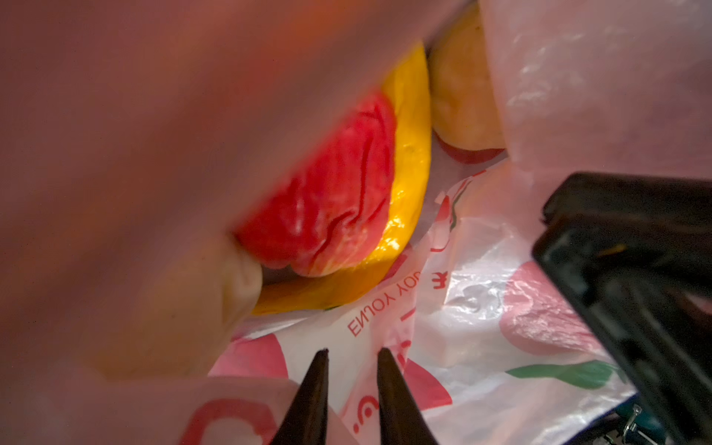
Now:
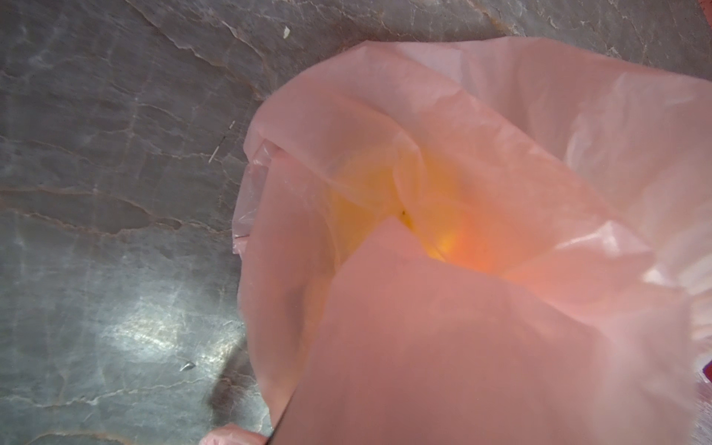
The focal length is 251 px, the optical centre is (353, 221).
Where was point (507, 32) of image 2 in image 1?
out of view
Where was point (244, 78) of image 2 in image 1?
out of view
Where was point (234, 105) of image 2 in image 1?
out of view
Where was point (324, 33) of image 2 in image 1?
out of view
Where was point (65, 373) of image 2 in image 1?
out of view
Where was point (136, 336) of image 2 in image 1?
out of view
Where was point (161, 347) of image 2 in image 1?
out of view
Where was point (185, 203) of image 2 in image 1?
out of view
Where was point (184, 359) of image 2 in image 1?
out of view
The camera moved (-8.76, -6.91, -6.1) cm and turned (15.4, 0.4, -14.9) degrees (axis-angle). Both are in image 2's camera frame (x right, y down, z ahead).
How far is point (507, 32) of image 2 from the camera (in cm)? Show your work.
Match in image 1: out of view, so can't triangulate
Depth by eye ≈ 20.2 cm
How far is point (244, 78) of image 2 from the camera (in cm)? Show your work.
Match in image 1: out of view, so can't triangulate
Depth by eye ≈ 13.7 cm
